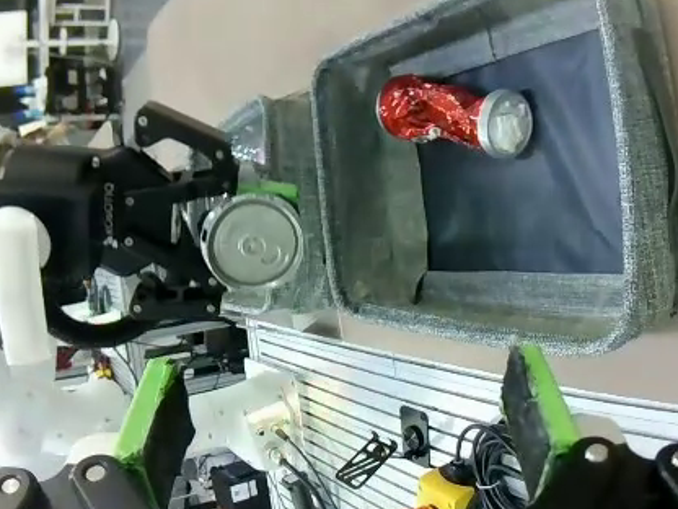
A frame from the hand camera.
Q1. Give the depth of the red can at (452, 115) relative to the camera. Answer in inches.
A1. About 16.4 in

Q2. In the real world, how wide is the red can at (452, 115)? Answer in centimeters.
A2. About 4.1 cm

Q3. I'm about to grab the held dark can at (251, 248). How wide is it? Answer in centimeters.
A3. About 6.0 cm

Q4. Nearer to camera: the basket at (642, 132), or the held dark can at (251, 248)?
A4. The basket

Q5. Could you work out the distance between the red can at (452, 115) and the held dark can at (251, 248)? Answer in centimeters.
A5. About 17.9 cm

